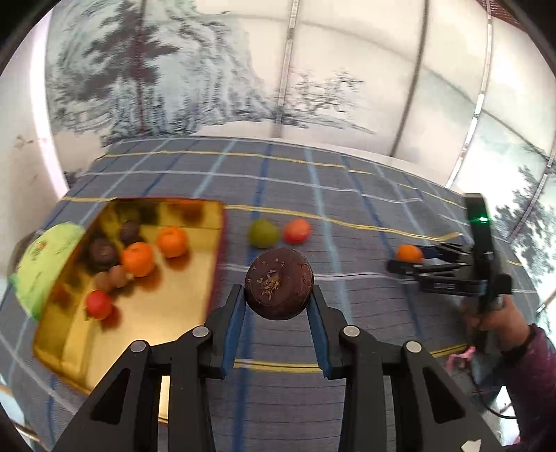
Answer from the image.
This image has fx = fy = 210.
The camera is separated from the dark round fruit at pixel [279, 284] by 4in.
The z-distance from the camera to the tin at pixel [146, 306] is 7in.
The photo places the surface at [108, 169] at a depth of 15in.
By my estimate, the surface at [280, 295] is 4in from the camera.
